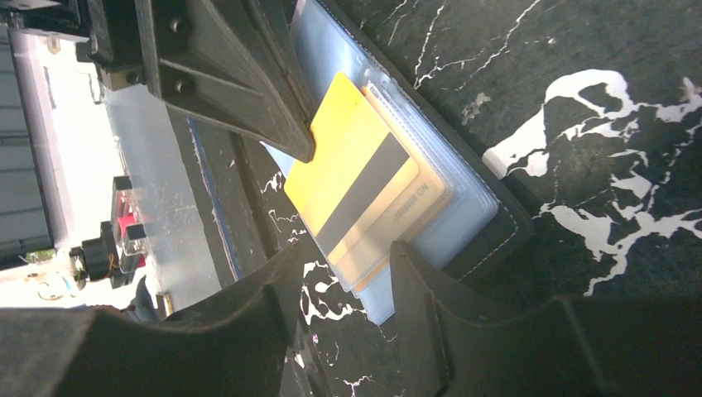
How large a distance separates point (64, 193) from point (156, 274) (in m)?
1.771

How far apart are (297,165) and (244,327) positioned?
0.127 m

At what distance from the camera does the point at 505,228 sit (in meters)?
0.118

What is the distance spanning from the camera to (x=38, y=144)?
1.970 metres

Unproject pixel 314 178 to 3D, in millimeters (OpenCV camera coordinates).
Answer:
(-18, -12, 178)

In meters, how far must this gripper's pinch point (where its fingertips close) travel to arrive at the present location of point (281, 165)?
0.077

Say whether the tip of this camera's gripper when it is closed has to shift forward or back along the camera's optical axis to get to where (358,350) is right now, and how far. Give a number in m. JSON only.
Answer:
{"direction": "forward", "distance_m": 0.056}

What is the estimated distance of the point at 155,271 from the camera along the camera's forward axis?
0.685 m

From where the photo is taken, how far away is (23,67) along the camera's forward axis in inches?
80.55

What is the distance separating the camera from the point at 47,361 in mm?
31

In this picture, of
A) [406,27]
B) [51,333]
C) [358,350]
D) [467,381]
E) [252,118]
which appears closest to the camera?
[51,333]

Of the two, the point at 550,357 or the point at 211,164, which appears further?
the point at 211,164

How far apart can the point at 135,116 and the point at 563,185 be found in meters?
0.649

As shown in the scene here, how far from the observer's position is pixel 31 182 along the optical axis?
1905mm

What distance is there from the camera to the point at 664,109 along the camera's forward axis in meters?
0.087

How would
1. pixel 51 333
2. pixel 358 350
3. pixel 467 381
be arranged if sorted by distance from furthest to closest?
pixel 358 350 > pixel 467 381 > pixel 51 333

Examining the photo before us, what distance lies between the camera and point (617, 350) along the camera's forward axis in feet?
0.102

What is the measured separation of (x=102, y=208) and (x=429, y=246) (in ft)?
7.727

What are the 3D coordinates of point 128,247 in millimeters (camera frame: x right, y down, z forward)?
(-464, 95, 741)

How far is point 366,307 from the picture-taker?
0.173 meters

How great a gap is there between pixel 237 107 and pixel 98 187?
2307 millimetres

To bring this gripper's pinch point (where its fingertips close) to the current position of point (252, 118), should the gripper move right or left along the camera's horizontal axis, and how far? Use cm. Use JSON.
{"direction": "left", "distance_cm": 4.6}

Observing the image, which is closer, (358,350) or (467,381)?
(467,381)

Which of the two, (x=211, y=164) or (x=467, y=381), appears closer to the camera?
(x=467, y=381)

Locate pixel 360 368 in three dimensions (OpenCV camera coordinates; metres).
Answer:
(0.005, 0.096, 0.206)

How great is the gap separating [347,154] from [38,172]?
8.087 feet

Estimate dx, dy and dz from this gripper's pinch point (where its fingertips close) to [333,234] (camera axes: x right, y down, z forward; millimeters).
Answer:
(-7, -3, 30)
